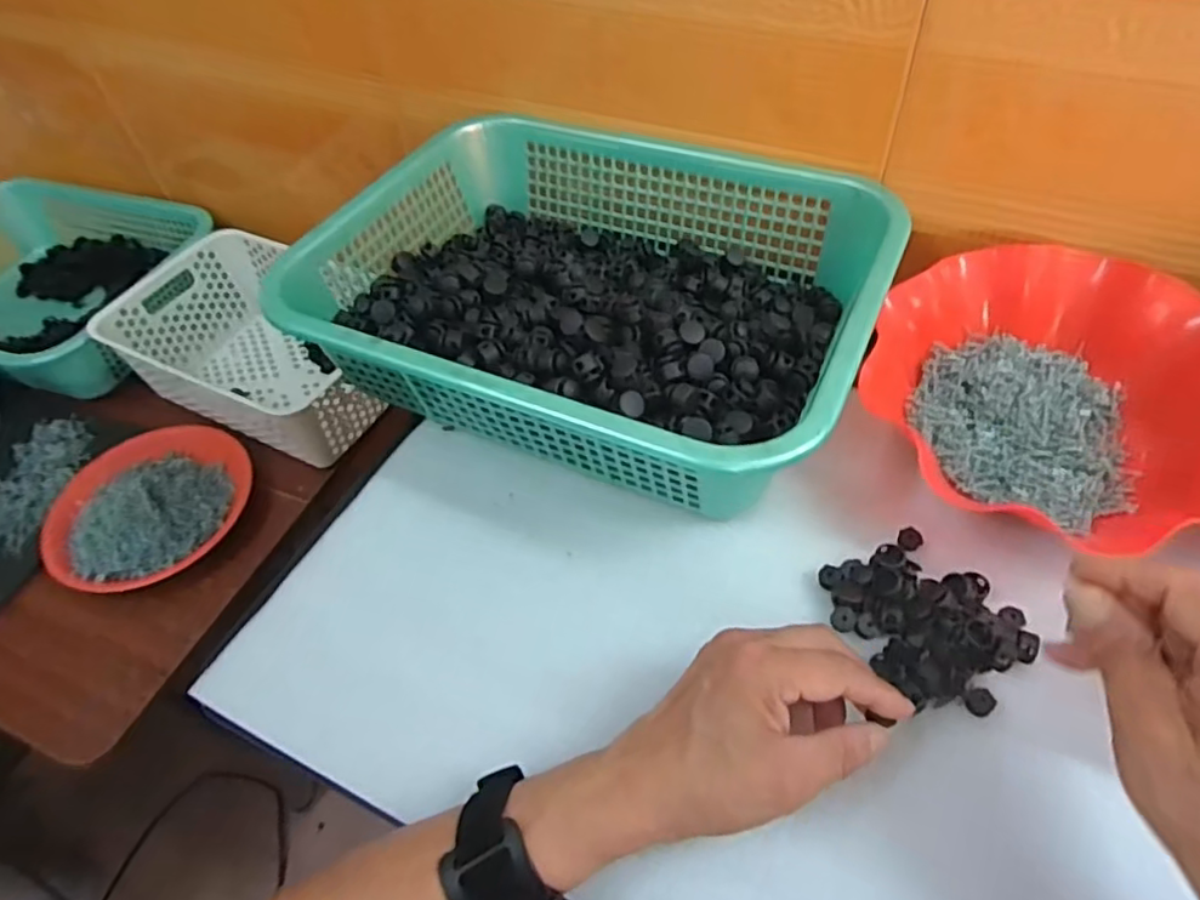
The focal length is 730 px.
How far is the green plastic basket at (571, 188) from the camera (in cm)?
53.2
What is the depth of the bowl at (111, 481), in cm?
73.8
